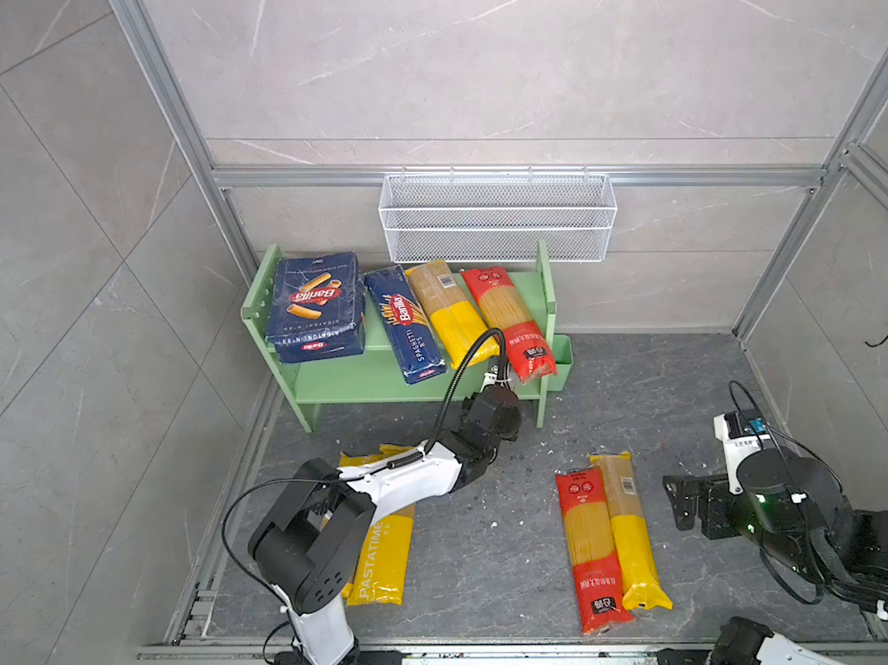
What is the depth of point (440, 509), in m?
0.94
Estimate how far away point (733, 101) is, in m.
0.85
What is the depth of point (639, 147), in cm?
90.3
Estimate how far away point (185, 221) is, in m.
0.88
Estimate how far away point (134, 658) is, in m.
0.77
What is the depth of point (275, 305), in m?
0.81
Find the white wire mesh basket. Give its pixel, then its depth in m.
(418, 226), 0.952 m
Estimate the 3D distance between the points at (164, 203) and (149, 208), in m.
0.04
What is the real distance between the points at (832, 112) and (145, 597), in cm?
143.6
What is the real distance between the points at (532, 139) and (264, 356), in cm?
62.2
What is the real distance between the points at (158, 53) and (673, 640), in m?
1.26
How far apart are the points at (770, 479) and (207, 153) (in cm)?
104.1
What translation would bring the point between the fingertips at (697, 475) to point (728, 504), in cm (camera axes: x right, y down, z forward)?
-1.0, 1.1, -10.3
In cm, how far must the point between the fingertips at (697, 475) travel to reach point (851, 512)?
21.4
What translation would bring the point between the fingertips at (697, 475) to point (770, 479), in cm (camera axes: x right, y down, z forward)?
-2.6, -4.1, -21.4
